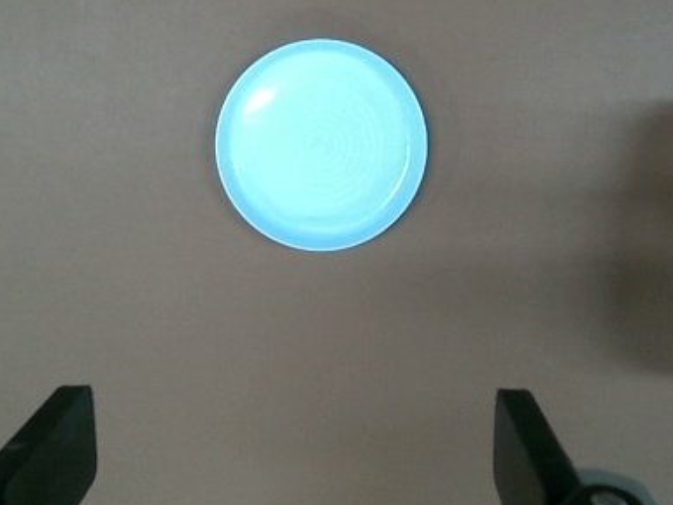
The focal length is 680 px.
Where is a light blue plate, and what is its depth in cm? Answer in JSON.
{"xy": [321, 141], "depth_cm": 61.1}
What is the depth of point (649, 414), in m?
0.634
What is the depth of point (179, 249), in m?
0.621
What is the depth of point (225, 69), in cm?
61.0
